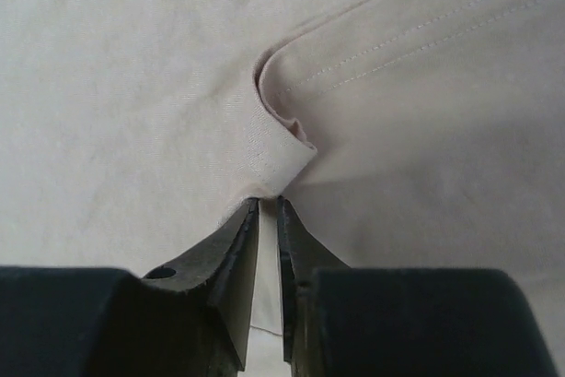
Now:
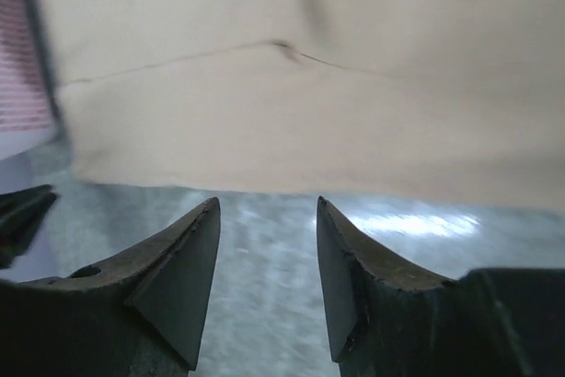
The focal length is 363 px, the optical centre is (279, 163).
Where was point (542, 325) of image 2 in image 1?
on the gripper
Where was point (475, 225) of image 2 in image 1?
out of view
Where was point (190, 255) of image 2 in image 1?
on the gripper
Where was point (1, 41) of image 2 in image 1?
out of view
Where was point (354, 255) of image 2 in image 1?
on the gripper
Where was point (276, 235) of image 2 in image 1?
out of view
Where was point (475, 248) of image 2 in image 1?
out of view
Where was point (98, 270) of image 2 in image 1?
on the gripper
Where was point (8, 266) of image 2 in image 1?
out of view
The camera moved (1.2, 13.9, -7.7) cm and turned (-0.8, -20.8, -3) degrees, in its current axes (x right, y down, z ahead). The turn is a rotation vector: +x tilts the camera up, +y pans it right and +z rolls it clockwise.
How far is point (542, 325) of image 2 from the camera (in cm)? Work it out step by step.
Same point in image 1: it moves with the camera, so can't triangulate
Depth ~ 3.0 cm
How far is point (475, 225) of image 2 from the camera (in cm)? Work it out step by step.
Same point in image 1: out of view, so can't triangulate
Depth ~ 20.7 cm
